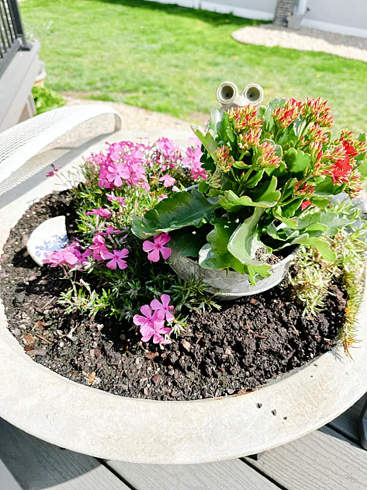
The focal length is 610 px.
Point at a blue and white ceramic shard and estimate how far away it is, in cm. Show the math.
Pixel: (47, 238)
Edges: (31, 256), (64, 216)
Apparent span = √((64 - 31)² + (256 - 216)²) = 52 px
Real span ≈ 7.4 cm
Depth = focal length · real span / apparent span = 610 · 7.4 / 52 = 86.8 cm
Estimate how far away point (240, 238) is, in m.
0.678
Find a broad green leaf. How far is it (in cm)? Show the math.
Pixel: (174, 213)
Edges: (131, 228), (216, 202)
Apparent span = √((216 - 131)² + (228 - 202)²) = 89 px
Real span ≈ 10.7 cm
Depth = focal length · real span / apparent span = 610 · 10.7 / 89 = 73.3 cm
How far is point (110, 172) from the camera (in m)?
0.863
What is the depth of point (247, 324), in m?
0.778
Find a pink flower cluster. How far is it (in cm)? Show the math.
Pixel: (122, 165)
Edges: (87, 160), (144, 163)
Apparent span = √((144 - 87)² + (163 - 160)²) = 57 px
Real span ≈ 8.1 cm
Depth = focal length · real span / apparent span = 610 · 8.1 / 57 = 86.7 cm
